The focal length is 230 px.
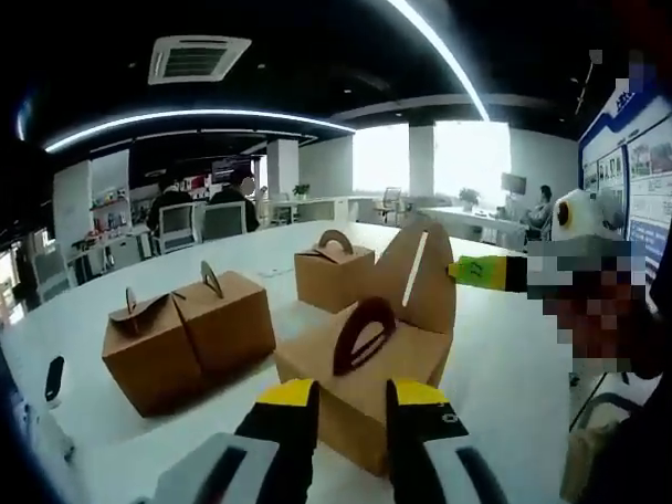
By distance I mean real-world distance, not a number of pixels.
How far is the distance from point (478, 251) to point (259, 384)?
761 millimetres

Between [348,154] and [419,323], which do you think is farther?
[348,154]

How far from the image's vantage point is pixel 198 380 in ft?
0.61

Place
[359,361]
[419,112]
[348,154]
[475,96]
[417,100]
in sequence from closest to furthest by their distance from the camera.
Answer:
[359,361] → [475,96] → [417,100] → [419,112] → [348,154]

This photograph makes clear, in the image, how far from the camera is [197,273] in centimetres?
55.4

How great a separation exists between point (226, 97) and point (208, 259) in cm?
346.8

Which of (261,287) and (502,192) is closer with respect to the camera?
(261,287)

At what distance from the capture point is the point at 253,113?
134.22 inches

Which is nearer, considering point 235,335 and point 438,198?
point 235,335

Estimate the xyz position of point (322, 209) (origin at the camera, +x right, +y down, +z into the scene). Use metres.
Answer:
(-0.262, -0.803, 4.356)

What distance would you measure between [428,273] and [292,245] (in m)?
0.66

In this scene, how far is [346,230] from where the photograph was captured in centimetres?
103.5

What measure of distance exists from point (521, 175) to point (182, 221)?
520.0cm

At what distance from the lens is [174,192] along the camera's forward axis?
2.10m

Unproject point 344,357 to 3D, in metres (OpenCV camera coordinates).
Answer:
(0.005, 0.063, 0.129)

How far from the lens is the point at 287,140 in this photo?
5392mm

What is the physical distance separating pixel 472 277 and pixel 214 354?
24.7 cm

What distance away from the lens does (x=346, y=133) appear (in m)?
5.00

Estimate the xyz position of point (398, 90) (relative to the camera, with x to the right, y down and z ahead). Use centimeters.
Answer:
(96.9, -270.3, 307.1)

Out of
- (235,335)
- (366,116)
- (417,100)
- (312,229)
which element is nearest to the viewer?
(235,335)

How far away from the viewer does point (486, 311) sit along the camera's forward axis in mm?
327

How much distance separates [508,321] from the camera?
28.8 centimetres

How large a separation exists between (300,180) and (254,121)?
2294 millimetres
